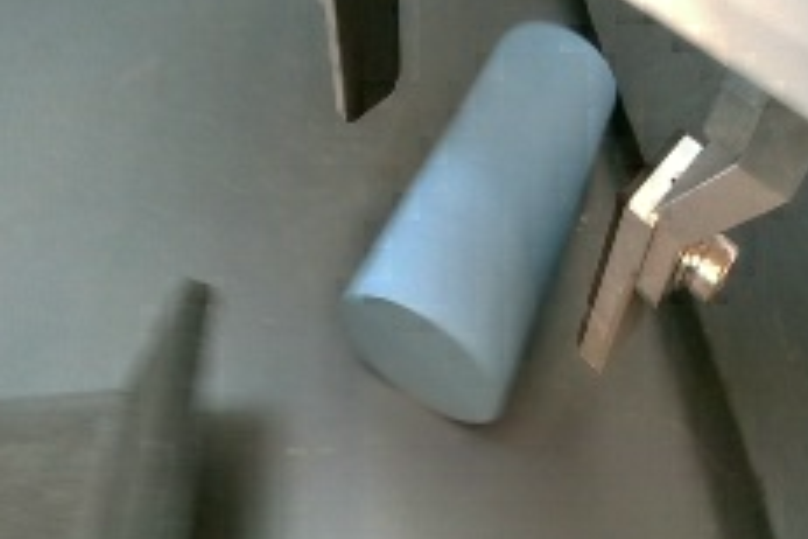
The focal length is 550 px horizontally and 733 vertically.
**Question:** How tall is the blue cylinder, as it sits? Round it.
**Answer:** 3 cm

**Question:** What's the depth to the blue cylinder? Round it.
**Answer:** 12 cm

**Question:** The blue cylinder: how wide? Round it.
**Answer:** 4 cm

